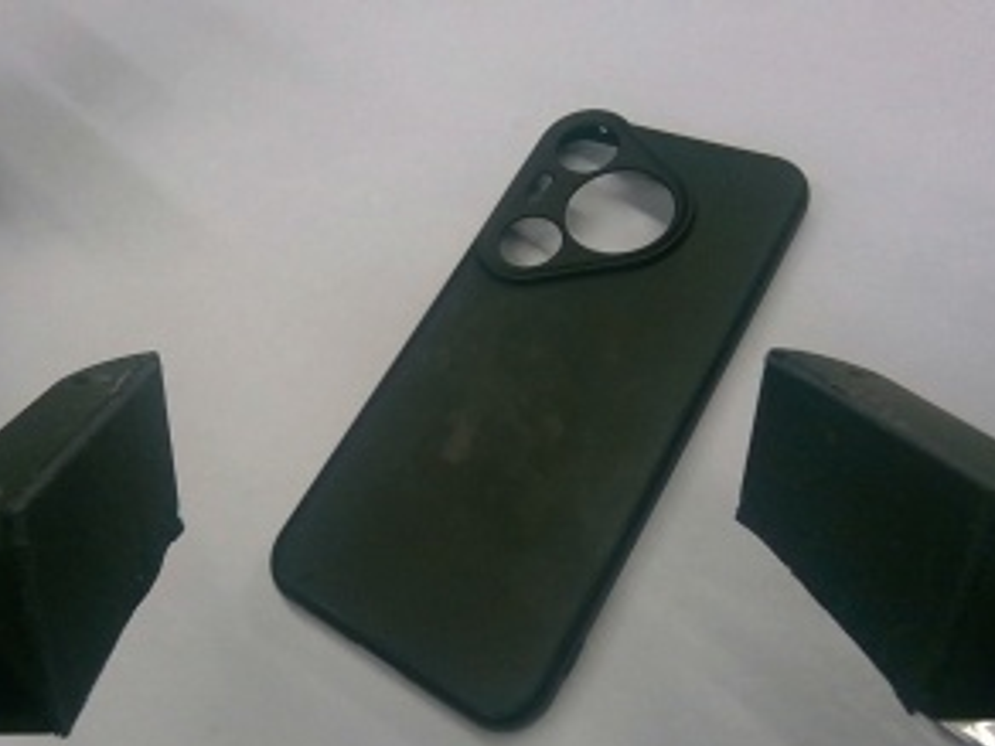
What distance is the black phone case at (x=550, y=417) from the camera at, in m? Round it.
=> That's 0.18 m.
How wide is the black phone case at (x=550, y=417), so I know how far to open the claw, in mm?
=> It measures about 75 mm.
